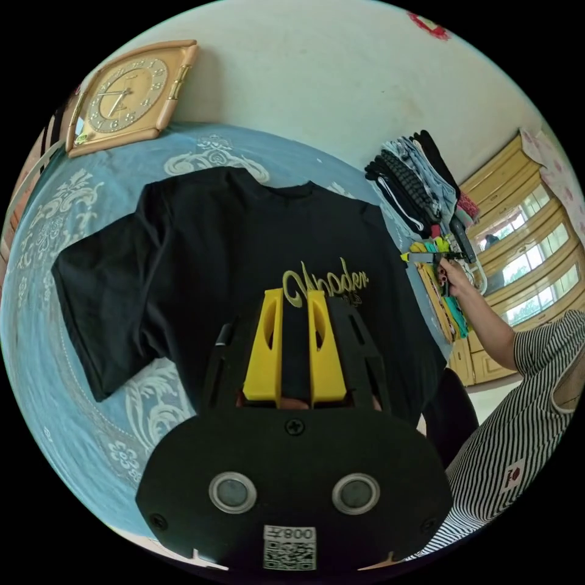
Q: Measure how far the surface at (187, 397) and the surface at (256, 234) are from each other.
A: 29.2 cm
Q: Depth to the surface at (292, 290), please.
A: 30.3 cm
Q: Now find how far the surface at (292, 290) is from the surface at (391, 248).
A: 46.8 cm
